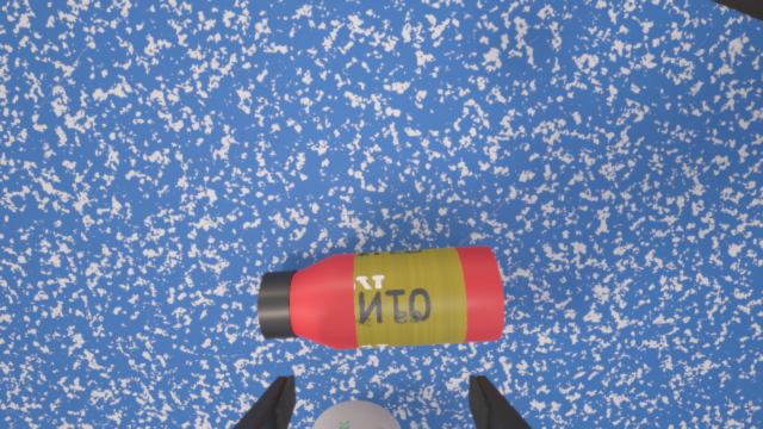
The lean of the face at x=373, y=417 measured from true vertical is 0°.
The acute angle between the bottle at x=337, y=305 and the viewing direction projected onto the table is 89°.
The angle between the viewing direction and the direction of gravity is 11°.
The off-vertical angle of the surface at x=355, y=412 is 0°.
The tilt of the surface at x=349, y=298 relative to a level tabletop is 25°.
